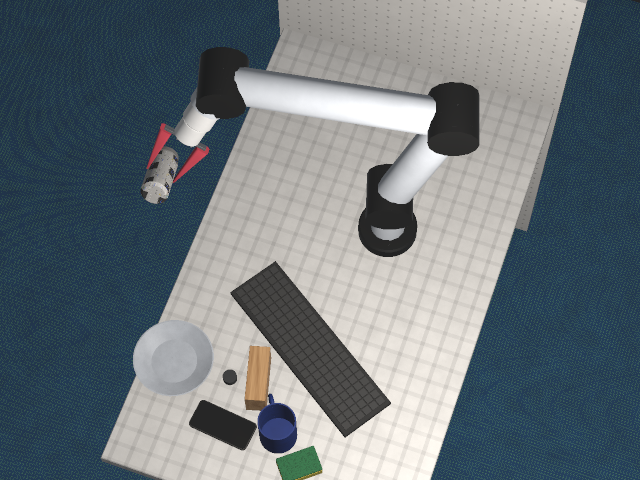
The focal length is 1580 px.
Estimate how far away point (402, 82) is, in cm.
386.9
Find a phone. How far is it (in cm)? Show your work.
Location: (222, 425)
Opposite edges: (194, 412), (250, 437)
Size in the image = √((250 - 194)² + (437 - 412)²) = 61 px
Actual size ≈ 13.8 cm
Depth = focal length · actual size / size in the image = 1580 · 13.8 / 61 = 357.4 cm
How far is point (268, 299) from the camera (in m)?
3.616
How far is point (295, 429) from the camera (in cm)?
341.8
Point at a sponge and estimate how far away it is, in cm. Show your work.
Location: (299, 464)
Opposite edges: (280, 472), (318, 459)
Size in the image = √((318 - 280)² + (472 - 459)²) = 40 px
Actual size ≈ 8.7 cm
Depth = focal length · actual size / size in the image = 1580 · 8.7 / 40 = 343.6 cm
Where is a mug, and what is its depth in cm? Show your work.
Location: (277, 427)
Opposite edges: (277, 403), (277, 453)
Size in the image = 453 - 403 = 50 px
Actual size ≈ 11.1 cm
Depth = focal length · actual size / size in the image = 1580 · 11.1 / 50 = 350.8 cm
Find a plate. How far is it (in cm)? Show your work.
Location: (173, 358)
Opposite edges: (133, 358), (213, 358)
Size in the image = 213 - 133 = 80 px
Actual size ≈ 18.0 cm
Depth = focal length · actual size / size in the image = 1580 · 18.0 / 80 = 355.5 cm
